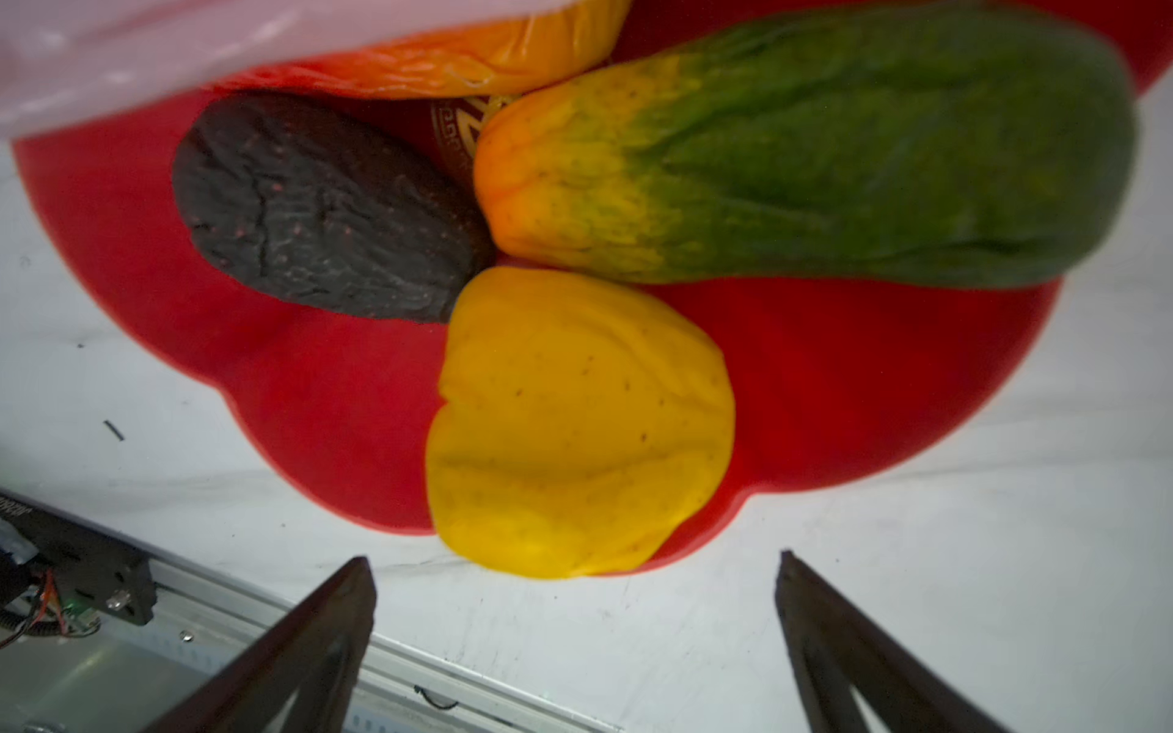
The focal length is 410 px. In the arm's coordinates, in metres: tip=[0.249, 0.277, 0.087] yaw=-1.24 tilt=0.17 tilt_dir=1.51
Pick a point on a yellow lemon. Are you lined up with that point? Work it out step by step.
Yellow lemon: at (578, 419)
Where the gripper would land: (606, 407)
Offset right in the image ≈ 0.000 m
Offset up in the image ≈ 0.043 m, ignoring height (the point only appears below the landing spot because of the viewpoint)
Image right, in the arm's axes = (cos(yaw), sin(yaw)) = (cos(-1.24), sin(-1.24)) = (0.325, -0.946)
Image up, in the arm's axes = (-sin(yaw), cos(yaw)) = (0.946, 0.325)
Move = offset right · image right + offset up · image up = 0.000 · (0.325, -0.946) + 0.043 · (0.946, 0.325) = (0.041, 0.014) m
Target = tip + move = (0.249, 0.277) + (0.041, 0.014) = (0.290, 0.291) m
Distance to move = √(0.041² + 0.014²) = 0.043 m
Lined up (within 0.02 m)? 0.043 ≥ 0.02, so no
